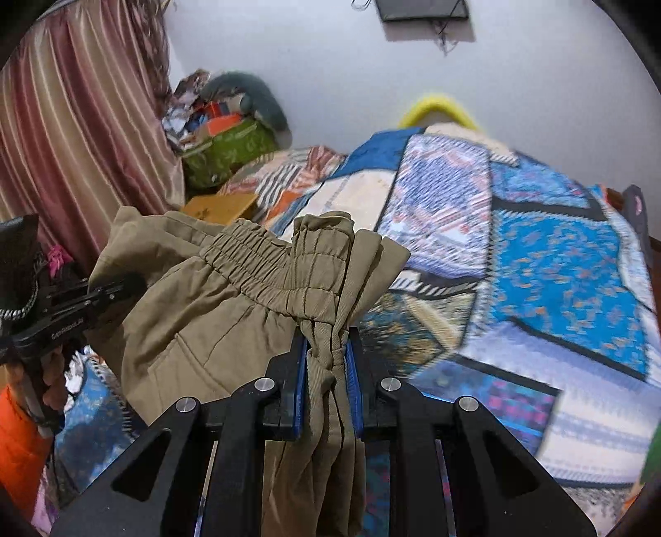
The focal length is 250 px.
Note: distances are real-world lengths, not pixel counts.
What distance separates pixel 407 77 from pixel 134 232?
1.267m

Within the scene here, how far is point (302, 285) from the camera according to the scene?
127 millimetres

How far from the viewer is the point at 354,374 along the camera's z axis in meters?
0.085

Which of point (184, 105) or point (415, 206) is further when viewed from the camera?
point (184, 105)

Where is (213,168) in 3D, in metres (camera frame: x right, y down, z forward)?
(-0.627, -0.604, 1.283)

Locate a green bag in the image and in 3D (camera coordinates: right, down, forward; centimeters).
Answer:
(231,149), at (-49.9, -68.3, 121.8)

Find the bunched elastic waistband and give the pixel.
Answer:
[289,273]

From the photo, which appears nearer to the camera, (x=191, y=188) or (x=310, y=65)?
(x=310, y=65)

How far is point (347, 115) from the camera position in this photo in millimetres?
1184

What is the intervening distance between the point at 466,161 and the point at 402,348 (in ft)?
1.205

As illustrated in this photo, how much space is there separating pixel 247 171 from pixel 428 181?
2.401 feet

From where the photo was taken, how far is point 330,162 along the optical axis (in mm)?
762

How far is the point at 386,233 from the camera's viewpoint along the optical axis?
35.8 cm

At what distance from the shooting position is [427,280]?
295mm

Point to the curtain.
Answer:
(74, 124)

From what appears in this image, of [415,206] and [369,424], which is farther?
[415,206]

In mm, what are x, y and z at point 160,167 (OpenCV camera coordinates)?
(-1027, -673, 1267)

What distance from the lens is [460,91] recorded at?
0.822 m

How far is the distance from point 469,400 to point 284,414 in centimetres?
5.6

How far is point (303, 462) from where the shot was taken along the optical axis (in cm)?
8.0
